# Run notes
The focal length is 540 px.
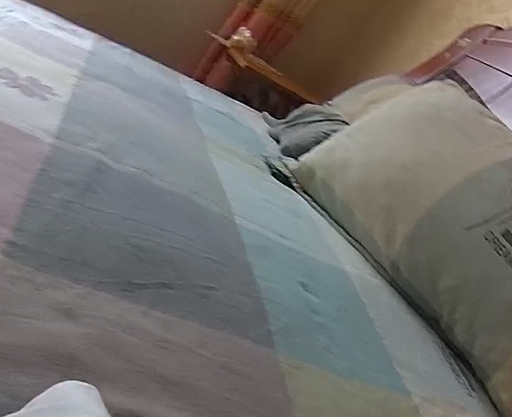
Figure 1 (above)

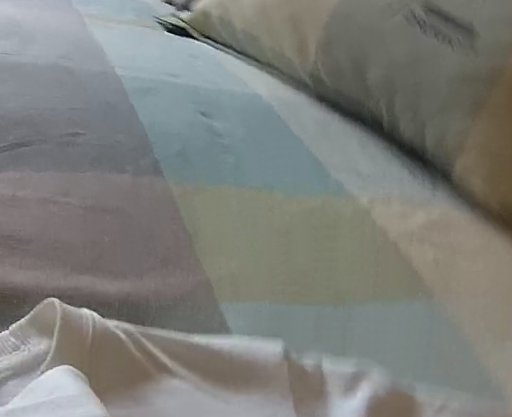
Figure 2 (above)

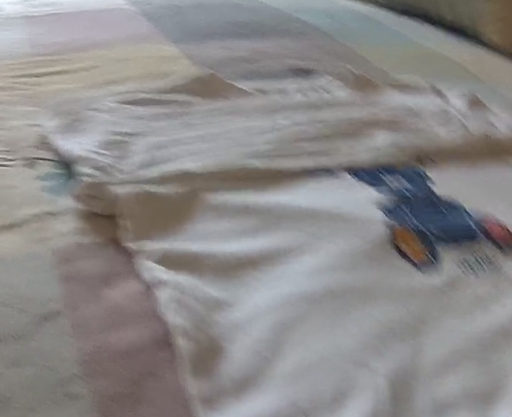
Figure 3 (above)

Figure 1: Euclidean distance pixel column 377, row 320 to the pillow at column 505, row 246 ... 21 cm
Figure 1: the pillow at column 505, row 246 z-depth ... 67 cm
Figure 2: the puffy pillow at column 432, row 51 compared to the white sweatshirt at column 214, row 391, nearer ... the white sweatshirt
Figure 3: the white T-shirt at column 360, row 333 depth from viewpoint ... 26 cm
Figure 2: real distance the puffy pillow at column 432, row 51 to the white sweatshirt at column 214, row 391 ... 49 cm
